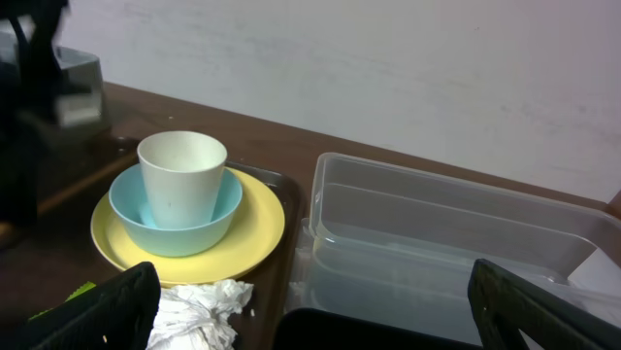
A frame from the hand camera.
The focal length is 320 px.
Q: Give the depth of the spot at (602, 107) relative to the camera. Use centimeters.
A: It's about 52.8 cm away.
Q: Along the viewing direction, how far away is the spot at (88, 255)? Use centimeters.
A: 27.7 cm, roughly.
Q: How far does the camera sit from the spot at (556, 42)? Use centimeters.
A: Depth: 49.0 cm.
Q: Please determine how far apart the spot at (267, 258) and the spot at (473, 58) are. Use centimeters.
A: The distance is about 46.2 cm.
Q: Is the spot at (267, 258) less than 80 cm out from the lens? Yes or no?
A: Yes.
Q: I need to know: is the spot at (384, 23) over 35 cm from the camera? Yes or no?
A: Yes.
